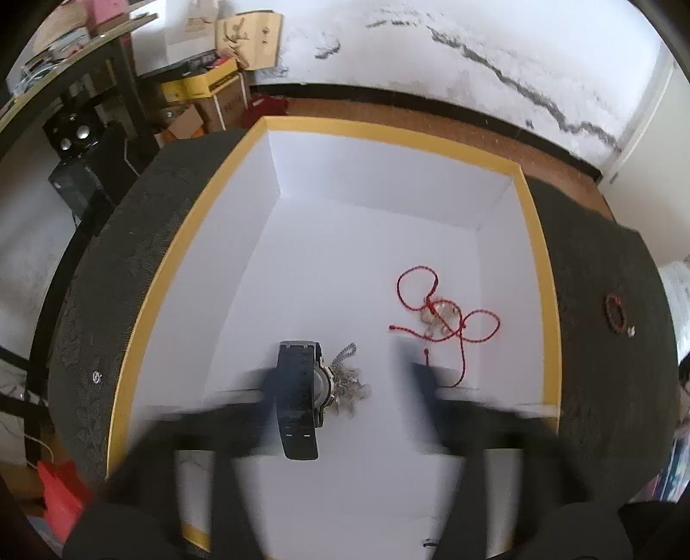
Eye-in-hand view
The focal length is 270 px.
How far away from the viewer does the yellow-rimmed box at column 535, row 241 sit?
The yellow-rimmed box at column 535, row 241 sits about 157 mm away.
Depth estimate for the point at column 365, row 133, please.
201 mm.
If I'm looking through this camera, how far away is the black watch at column 298, row 396?
I'd say 139 mm.
Estimate the distance that separates the yellow-rimmed box at column 535, row 241 and the black watch at column 298, row 396.
Close to 192 mm.
The point at column 248, row 96 is less than 500 mm from camera, true?
no
depth of the point at column 186, row 158
336 mm or so.
Which of these is closer to the viewer: the point at column 410, row 97 or the point at column 346, row 325?
That would be the point at column 346, row 325.
is the point at column 453, row 82 behind the point at column 405, row 207 depth-wise
yes
